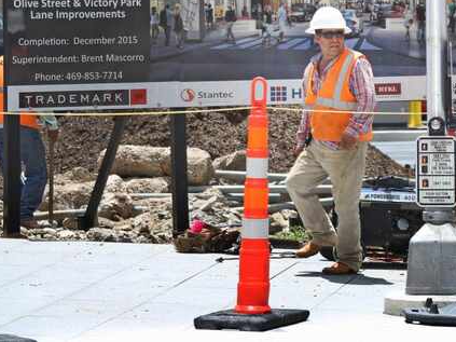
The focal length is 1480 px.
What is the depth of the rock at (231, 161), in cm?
1689.1
